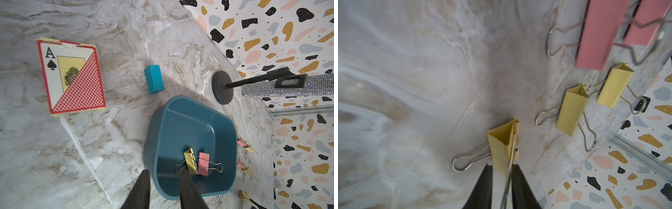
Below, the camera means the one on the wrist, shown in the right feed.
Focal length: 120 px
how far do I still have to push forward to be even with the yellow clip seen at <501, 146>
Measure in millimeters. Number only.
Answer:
6
